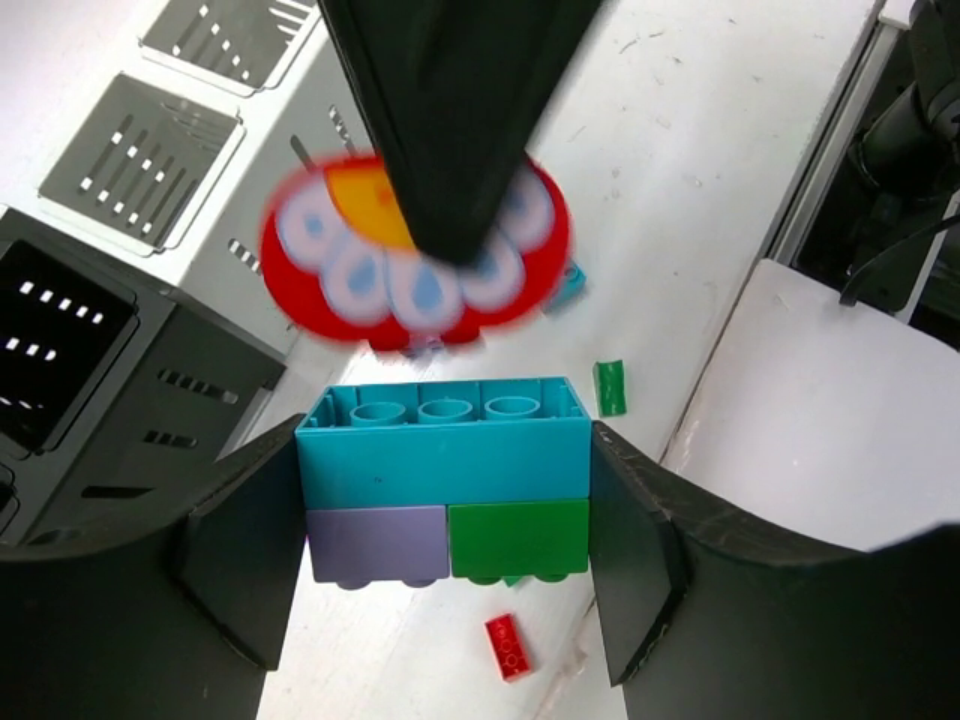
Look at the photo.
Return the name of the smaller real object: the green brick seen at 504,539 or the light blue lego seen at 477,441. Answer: The green brick
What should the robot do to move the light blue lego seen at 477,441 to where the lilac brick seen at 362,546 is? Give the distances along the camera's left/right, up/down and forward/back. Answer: 2.6 cm to the left / 2.5 cm down / 0.7 cm forward
